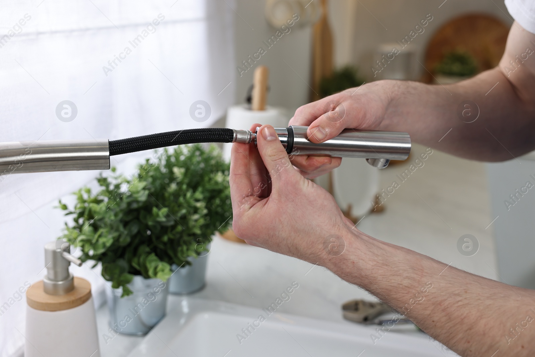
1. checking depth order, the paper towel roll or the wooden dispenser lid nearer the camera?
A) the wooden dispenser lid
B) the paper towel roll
A
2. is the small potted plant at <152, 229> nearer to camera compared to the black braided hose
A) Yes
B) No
B
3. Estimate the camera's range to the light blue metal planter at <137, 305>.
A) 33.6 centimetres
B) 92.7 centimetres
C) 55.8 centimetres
B
